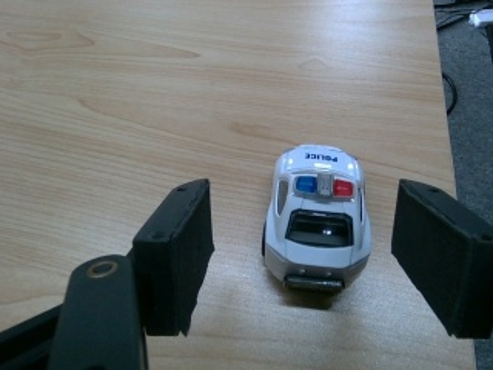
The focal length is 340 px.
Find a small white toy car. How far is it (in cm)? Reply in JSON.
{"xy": [316, 248], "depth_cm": 11.9}
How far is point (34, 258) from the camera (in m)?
0.145
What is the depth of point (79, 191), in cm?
16.2
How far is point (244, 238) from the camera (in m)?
0.151
